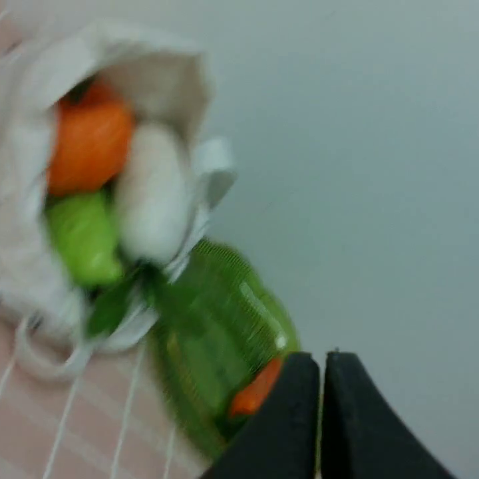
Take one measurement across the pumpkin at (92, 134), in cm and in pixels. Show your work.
Real span ≈ 7.6 cm
Edges: (85, 191), (100, 80)
Span in the image = sqrt((100 - 85)^2 + (191 - 80)^2) = 112 px
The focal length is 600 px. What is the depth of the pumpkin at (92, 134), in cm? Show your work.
Distance = focal length * real span / span in the image = 600 * 7.6 / 112 = 40.7 cm
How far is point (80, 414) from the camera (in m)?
0.433
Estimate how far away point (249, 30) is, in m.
0.506
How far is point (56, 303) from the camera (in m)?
0.376
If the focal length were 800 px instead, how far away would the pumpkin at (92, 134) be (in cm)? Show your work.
Distance = focal length * real span / span in the image = 800 * 7.6 / 112 = 54.3 cm
